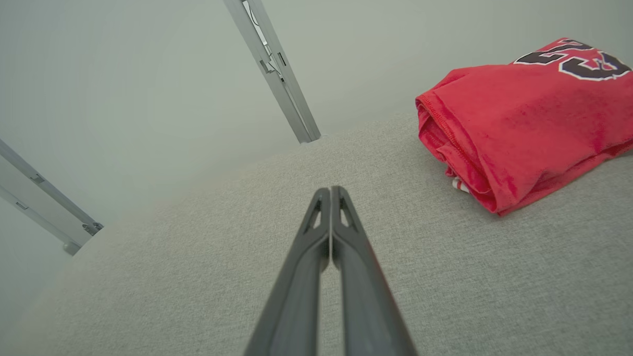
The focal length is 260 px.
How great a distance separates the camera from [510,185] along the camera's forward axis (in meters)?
0.203

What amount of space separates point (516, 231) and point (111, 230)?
717 millimetres

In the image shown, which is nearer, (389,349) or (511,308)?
(389,349)

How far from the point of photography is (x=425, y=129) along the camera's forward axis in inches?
10.98

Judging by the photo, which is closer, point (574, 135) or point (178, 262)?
point (574, 135)

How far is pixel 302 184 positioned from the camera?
0.372 m

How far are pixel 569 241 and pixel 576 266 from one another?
0.068 feet

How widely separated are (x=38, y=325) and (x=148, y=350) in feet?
0.985

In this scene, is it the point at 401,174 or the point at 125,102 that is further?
the point at 125,102

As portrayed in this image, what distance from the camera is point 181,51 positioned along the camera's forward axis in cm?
67.7

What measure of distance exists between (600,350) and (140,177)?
1.142 metres

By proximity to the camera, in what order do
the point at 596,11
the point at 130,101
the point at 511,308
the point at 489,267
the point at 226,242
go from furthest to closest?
the point at 130,101
the point at 596,11
the point at 226,242
the point at 489,267
the point at 511,308

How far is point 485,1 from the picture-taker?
1.875ft

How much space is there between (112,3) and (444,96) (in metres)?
0.809

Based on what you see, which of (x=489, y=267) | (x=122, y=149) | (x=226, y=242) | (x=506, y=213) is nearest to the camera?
(x=489, y=267)

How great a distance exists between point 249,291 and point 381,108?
2.054 feet

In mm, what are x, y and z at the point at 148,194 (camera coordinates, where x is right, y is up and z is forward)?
(-638, -64, 985)

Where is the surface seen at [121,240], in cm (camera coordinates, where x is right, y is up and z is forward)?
(-36.9, -11.8, 48.7)

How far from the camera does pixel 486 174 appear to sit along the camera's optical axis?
0.207 meters

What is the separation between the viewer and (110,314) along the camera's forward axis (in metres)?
0.327

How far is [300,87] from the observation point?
71.8 centimetres

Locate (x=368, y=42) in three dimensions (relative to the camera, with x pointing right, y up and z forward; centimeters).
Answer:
(13.0, 34.2, 64.0)

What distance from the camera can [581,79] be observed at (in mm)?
215
